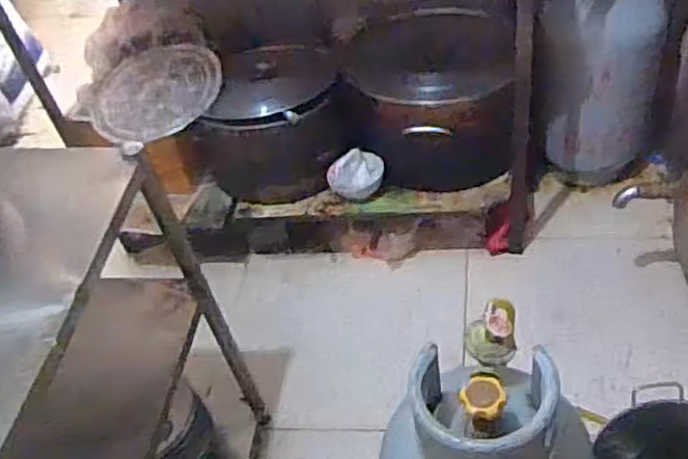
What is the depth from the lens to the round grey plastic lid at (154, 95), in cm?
161.4
